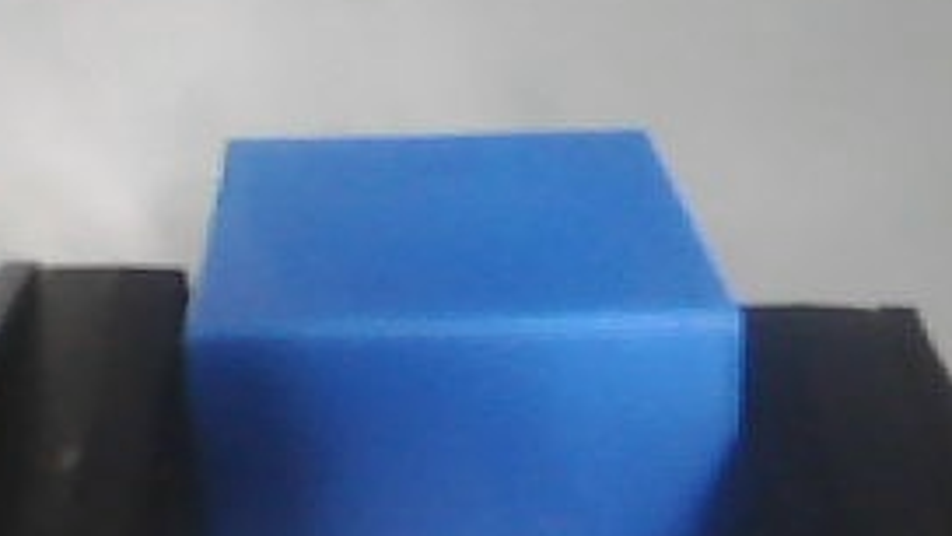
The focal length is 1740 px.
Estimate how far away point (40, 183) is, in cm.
24.8
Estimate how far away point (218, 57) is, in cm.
25.6
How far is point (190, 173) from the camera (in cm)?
25.2
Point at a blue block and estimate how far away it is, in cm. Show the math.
Position in the image: (467, 345)
Opposite edges: (203, 470), (724, 457)
Span in the image = sqrt((724 - 203)**2 + (470 - 457)**2) = 521 px
True span ~ 3.3 cm
Depth = focal length * true span / span in the image = 1740 * 3.3 / 521 = 11.0 cm
